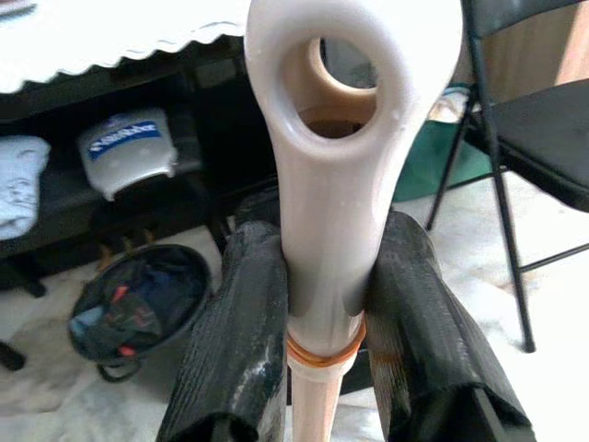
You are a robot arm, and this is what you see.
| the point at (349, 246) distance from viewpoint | 7.3 centimeters |
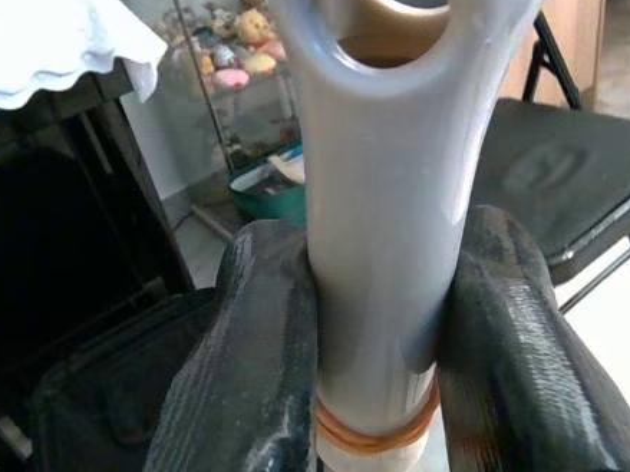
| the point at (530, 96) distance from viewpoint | 101.5 centimeters |
